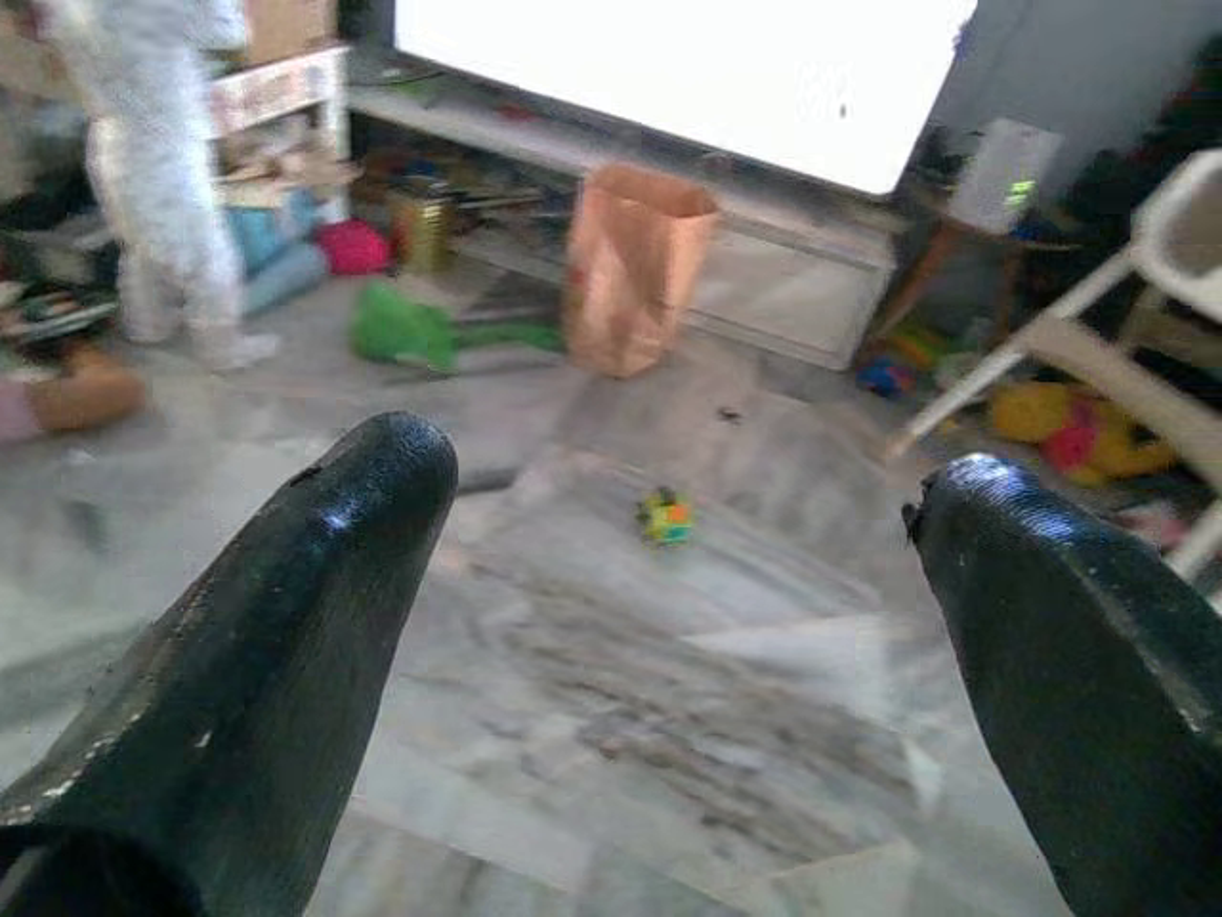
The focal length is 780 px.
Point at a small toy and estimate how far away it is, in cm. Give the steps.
Position in the image: (663, 516)
Edge pixels: (660, 487), (667, 544)
Size in the image = √((667 - 660)² + (544 - 487)²) = 57 px
Physical size ≈ 8.9 cm
Depth = focal length × physical size / size in the image = 780 × 8.9 / 57 = 121.8 cm
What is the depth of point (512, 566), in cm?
112.3
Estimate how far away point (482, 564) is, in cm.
111.5
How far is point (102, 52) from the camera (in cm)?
103.5
